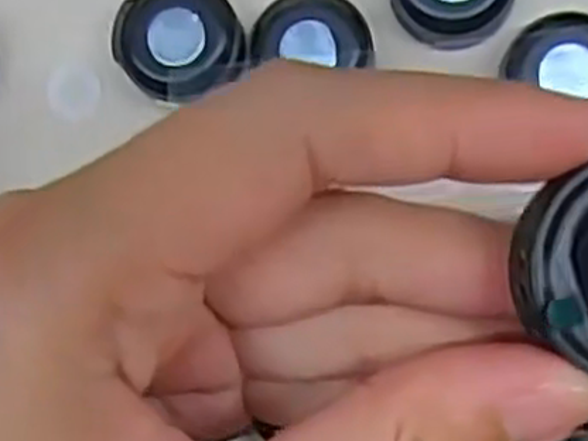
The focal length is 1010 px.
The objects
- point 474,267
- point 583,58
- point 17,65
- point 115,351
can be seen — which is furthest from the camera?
point 17,65

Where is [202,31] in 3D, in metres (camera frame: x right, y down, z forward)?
(-0.022, -0.045, 0.241)

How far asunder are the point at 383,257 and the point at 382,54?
0.379ft

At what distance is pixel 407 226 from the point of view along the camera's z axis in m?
0.141

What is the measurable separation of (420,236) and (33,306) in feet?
0.179

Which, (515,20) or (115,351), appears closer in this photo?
(115,351)

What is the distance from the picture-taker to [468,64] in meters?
0.245

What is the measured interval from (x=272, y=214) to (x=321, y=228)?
16 millimetres

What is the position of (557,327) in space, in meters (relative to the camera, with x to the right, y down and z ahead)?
(0.033, 0.014, 0.128)

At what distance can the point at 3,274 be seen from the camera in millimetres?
115

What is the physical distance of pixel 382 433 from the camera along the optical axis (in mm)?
132

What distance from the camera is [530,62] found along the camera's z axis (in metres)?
0.232

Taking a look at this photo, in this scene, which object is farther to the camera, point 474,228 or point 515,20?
point 515,20

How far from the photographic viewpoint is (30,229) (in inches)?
4.61

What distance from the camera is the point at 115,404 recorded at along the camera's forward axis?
12.1 cm

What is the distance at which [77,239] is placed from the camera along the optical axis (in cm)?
11.5

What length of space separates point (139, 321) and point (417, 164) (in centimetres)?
4.0

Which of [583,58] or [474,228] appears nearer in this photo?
[474,228]

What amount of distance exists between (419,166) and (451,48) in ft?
0.405

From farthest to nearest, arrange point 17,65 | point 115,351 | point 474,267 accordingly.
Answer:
point 17,65
point 474,267
point 115,351

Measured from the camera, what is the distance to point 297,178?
124 millimetres

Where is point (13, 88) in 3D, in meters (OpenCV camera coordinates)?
(-0.071, -0.033, 0.255)

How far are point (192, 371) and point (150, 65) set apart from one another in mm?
115
